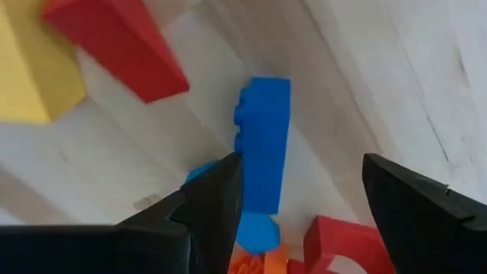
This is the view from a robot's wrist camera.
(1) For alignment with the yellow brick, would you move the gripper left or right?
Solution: left
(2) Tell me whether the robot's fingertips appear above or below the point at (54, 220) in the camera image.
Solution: above
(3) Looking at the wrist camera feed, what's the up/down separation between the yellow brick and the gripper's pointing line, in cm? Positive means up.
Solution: +2.5
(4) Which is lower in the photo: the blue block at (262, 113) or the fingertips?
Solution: the fingertips
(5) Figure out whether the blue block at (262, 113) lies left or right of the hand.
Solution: left
